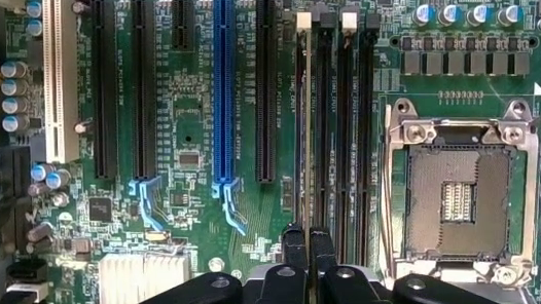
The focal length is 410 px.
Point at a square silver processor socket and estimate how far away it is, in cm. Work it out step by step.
Pixel: (459, 196)
Opposite edges: (456, 257), (460, 145)
Size in the image = √((460 − 456)² + (257 − 145)²) = 112 px
Actual size ≈ 5.6 cm
Depth = focal length × actual size / size in the image = 410 × 5.6 / 112 = 20.5 cm
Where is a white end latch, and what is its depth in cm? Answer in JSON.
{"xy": [303, 20], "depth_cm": 18.1}
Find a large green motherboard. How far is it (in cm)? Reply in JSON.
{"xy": [189, 104], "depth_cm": 20.5}
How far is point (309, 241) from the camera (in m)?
0.142
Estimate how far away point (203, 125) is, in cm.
20.5
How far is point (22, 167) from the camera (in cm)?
20.4
